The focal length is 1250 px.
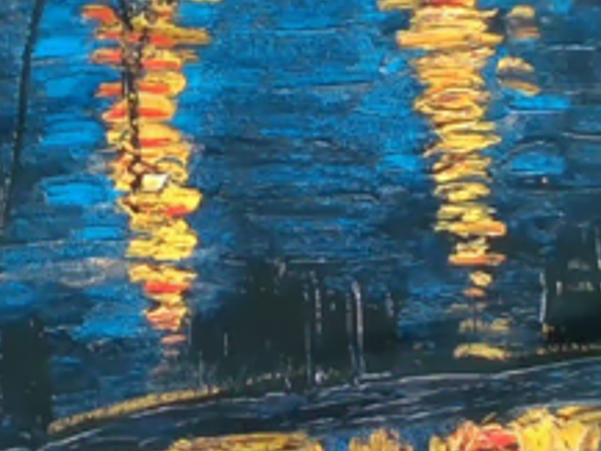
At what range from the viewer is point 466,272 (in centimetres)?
44.5

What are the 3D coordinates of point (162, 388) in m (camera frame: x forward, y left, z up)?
(0.442, 0.049, -0.058)

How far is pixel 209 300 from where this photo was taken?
1.452 feet

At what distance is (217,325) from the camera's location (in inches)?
17.44

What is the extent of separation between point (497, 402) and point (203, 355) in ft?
0.346

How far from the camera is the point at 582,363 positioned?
445mm

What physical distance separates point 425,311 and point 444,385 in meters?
0.027

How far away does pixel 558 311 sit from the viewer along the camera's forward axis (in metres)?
0.446

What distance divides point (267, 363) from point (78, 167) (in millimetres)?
96

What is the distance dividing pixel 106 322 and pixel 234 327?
1.77 inches

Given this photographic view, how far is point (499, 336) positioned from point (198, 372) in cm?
10.8

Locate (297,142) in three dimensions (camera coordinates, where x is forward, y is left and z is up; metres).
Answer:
(0.442, 0.001, 0.029)

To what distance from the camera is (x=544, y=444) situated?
1.458 feet

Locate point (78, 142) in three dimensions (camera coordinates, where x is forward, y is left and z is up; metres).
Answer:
(0.440, 0.078, 0.029)

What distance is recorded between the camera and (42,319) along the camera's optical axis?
44.1 centimetres

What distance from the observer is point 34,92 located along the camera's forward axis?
0.434m

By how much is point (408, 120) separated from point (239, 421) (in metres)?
0.123

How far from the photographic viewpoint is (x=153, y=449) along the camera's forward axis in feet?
1.452
